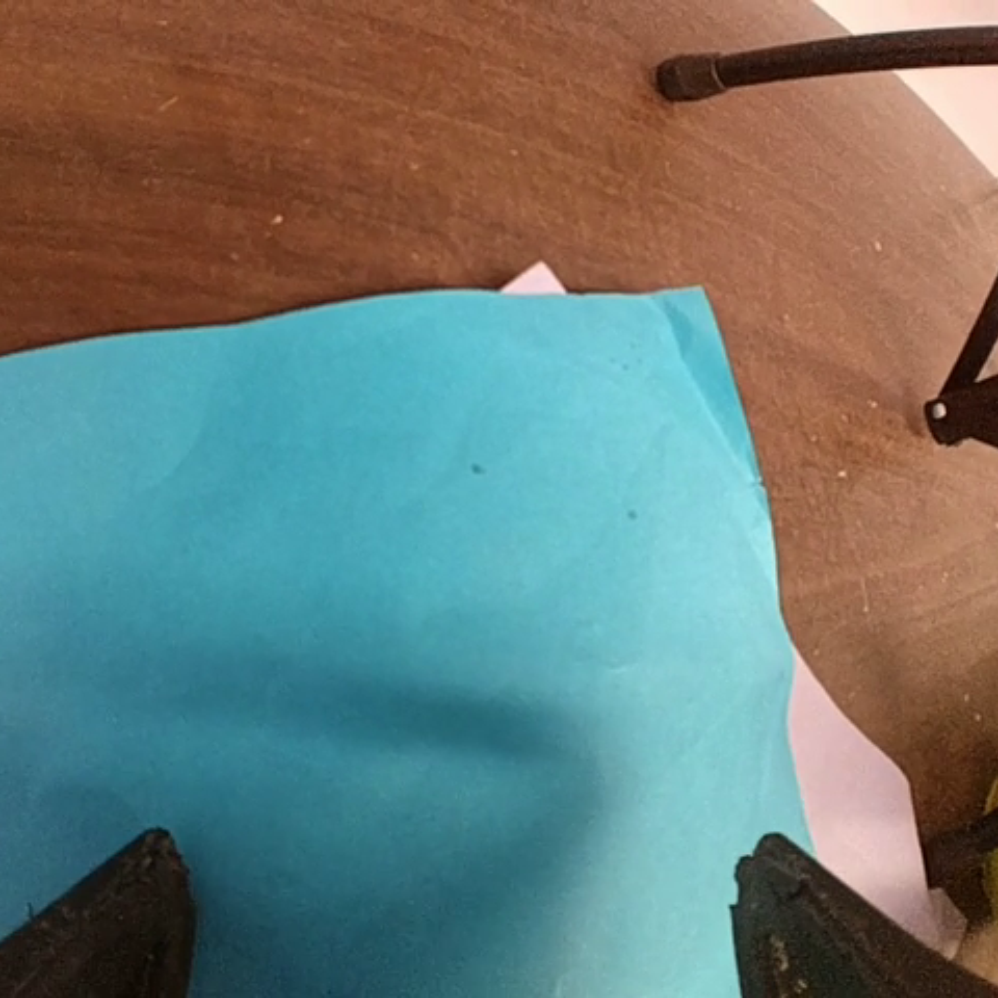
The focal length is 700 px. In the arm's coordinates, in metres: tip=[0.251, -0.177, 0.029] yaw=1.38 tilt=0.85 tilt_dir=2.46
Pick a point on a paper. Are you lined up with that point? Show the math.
Paper: at (381, 597)
Spot straight below the gripper: (407, 859)
Gap right in the picture: about -0.008 m
Gap up in the picture: about 0.045 m
Picture right, in the arm's axes = (cos(yaw), sin(yaw)) = (cos(1.38), sin(1.38)) = (0.190, 0.982)
Picture up, in the arm's axes = (-sin(yaw), cos(yaw)) = (-0.982, 0.190)
Move = gap right * picture right + gap up * picture up = -0.008 * (0.190, 0.982) + 0.045 * (-0.982, 0.190) = (-0.046, 0.001) m
New position = tip + move = (0.251, -0.177) + (-0.046, 0.001) = (0.205, -0.176) m
Distance to move = sqrt((-0.046)^2 + 0.001^2) = 0.046 m
Lined up (within 0.02 m)? 0.046 >= 0.02, so no
